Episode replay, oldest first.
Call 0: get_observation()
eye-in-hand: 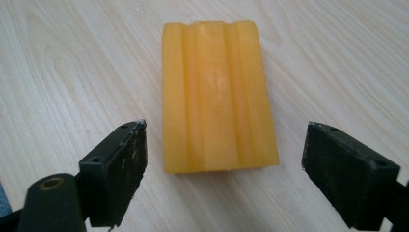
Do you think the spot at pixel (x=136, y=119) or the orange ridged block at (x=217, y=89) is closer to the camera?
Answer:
The orange ridged block at (x=217, y=89) is nearer the lens.
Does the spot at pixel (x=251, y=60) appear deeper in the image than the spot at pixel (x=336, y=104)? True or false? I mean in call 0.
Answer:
false
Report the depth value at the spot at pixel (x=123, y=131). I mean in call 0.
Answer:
Roughly 8.1 cm from the viewpoint.
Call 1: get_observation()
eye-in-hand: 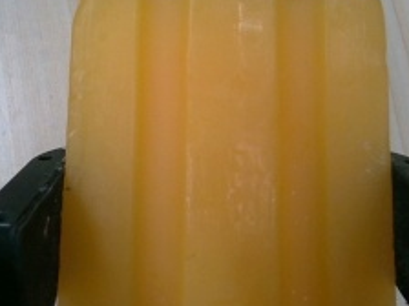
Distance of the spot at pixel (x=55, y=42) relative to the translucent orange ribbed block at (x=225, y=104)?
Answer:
Around 16.0 cm, point to point.
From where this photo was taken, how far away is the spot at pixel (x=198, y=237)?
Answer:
7.8 cm or so.
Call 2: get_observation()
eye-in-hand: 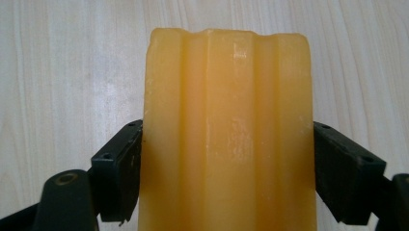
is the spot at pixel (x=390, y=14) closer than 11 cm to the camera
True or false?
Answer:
false
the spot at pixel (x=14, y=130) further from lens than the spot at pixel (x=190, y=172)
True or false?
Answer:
true
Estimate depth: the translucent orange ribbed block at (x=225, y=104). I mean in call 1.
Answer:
Close to 8.1 cm.
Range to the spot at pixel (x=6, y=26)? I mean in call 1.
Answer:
About 20.5 cm from the camera.
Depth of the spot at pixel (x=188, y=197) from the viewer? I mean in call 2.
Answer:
Somewhere near 7.9 cm.
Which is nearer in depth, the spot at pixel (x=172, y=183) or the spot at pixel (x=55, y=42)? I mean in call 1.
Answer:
The spot at pixel (x=172, y=183) is nearer.
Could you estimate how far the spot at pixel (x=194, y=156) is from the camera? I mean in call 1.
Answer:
Roughly 8.0 cm.
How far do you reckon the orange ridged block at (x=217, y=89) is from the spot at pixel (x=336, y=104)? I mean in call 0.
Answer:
I'd say 10.8 cm.
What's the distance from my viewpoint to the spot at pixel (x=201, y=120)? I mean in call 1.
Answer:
It's about 8.0 cm away.
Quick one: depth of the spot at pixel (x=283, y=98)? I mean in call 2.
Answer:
8.3 cm or so.
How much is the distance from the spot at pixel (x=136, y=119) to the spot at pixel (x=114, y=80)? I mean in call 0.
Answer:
About 3.9 cm, straight-line.
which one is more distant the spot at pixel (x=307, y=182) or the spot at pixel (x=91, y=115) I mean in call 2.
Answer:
The spot at pixel (x=91, y=115) is more distant.
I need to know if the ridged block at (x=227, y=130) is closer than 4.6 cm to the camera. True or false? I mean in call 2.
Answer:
false
